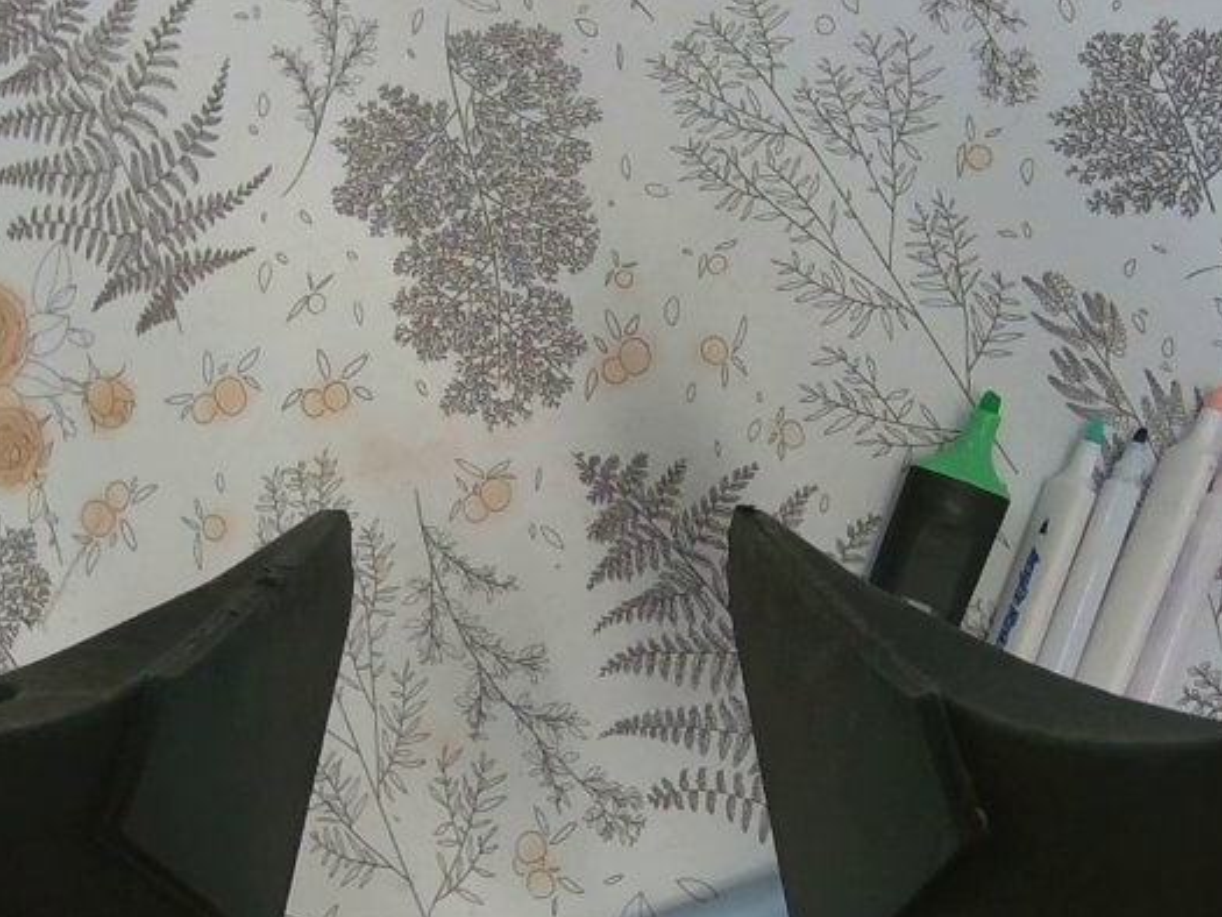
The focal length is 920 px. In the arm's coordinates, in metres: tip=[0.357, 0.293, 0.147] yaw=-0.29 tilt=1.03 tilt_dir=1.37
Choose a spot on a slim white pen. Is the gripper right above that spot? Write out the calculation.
Slim white pen: pixel (1160, 666)
Spot straight below the gripper: (605, 543)
Error right in the picture: about 0.148 m
Error up in the picture: about -0.033 m
Picture right, in the arm's axes = (cos(yaw), sin(yaw)) = (cos(-0.29), sin(-0.29)) = (0.958, -0.286)
Picture up, in the arm's axes = (-sin(yaw), cos(yaw)) = (0.286, 0.958)
Move = error right * picture right + error up * picture up = 0.148 * (0.958, -0.286) + (-0.033) * (0.286, 0.958) = (0.132, -0.074) m
Target = tip + move = (0.357, 0.293) + (0.132, -0.074) = (0.489, 0.219) m
Length of the move = sqrt(0.132^2 + (-0.074)^2) = 0.151 m
Lined up (within 0.02 m)? 0.151 >= 0.02, so no
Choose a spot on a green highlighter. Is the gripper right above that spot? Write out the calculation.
Green highlighter: pixel (948, 515)
Spot straight below the gripper: (605, 543)
Error right in the picture: about 0.094 m
Error up in the picture: about 0.006 m
Picture right, in the arm's axes = (cos(yaw), sin(yaw)) = (cos(-0.29), sin(-0.29)) = (0.958, -0.286)
Picture up, in the arm's axes = (-sin(yaw), cos(yaw)) = (0.286, 0.958)
Move = error right * picture right + error up * picture up = 0.094 * (0.958, -0.286) + 0.006 * (0.286, 0.958) = (0.092, -0.021) m
Target = tip + move = (0.357, 0.293) + (0.092, -0.021) = (0.449, 0.272) m
Length of the move = sqrt(0.092^2 + (-0.021)^2) = 0.094 m
Lined up (within 0.02 m)? 0.094 >= 0.02, so no
